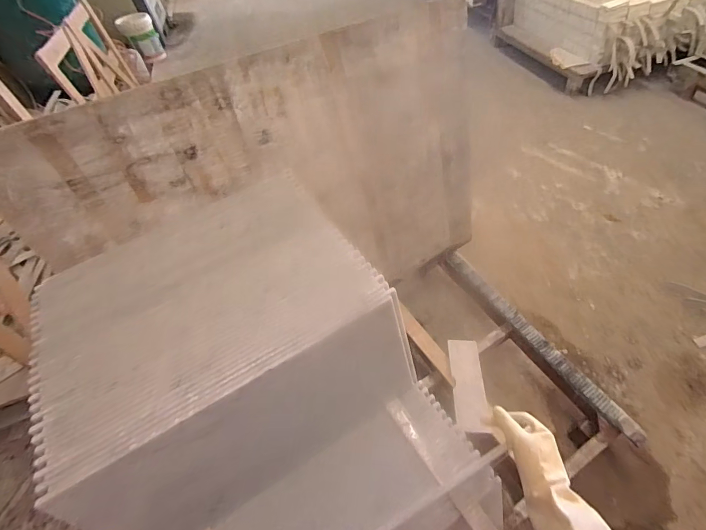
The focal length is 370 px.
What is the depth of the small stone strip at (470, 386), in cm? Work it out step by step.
Endpoints: (463, 340), (475, 433)
True span ≈ 30.0 cm
Span in pixels = √((475 - 463)² + (433 - 340)²) = 94 px
Distance = focal length · true span / span in pixels = 370 · 30.0 / 94 = 118.1 cm
